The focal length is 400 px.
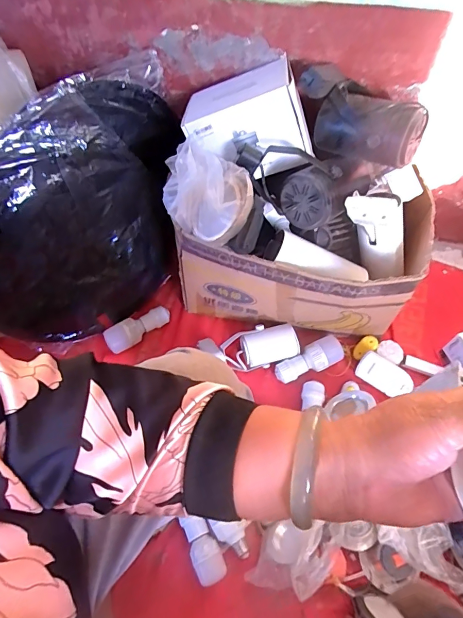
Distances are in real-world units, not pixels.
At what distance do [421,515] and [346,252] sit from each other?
0.591 metres

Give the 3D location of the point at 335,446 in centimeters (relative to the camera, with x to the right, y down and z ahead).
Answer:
(6.3, 8.3, 24.8)

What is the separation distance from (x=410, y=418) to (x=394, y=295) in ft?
1.610

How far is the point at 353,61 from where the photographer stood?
648 mm

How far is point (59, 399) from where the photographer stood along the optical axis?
0.269 m

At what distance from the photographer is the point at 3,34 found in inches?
32.99

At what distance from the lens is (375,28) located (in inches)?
23.69

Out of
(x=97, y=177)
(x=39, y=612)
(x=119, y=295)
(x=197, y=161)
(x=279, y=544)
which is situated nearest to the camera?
(x=39, y=612)

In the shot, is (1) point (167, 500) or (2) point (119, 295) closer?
(1) point (167, 500)

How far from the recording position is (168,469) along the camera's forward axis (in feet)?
0.885

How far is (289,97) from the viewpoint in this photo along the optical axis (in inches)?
24.30

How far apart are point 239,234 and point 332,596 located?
1.970ft

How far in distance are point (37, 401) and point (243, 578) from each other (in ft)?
1.933

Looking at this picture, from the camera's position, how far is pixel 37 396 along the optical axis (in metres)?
0.253

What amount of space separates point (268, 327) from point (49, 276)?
0.458 m

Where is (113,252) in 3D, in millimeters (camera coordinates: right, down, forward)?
(-243, -117, 804)

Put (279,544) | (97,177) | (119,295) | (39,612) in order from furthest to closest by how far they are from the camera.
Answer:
(119,295)
(97,177)
(279,544)
(39,612)

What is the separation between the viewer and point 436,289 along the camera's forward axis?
95.0 cm

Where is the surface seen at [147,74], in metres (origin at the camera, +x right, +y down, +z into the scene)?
(-0.156, -0.434, 0.708)

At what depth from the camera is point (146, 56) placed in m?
0.699

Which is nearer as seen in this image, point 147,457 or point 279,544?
point 147,457

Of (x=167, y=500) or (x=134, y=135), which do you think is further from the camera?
(x=134, y=135)

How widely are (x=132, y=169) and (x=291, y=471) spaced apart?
70.8cm
